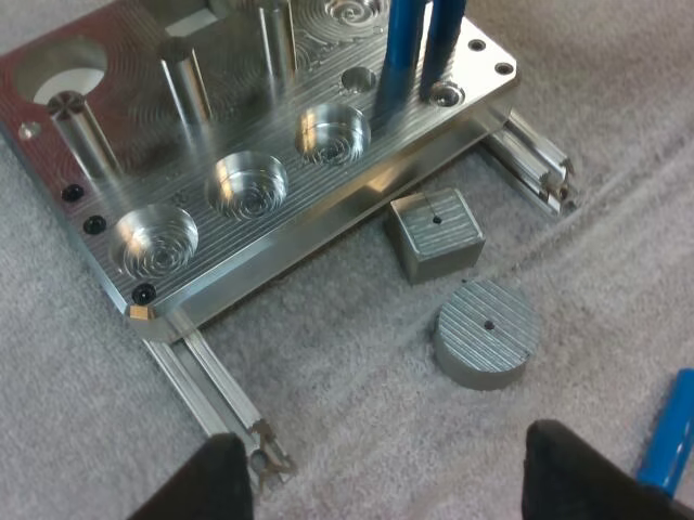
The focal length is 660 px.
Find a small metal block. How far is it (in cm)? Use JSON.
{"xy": [437, 237], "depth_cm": 34.6}
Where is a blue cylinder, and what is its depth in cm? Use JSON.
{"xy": [668, 452], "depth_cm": 30.9}
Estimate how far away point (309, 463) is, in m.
0.32
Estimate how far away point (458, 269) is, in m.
0.37
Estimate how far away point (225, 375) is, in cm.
31.7
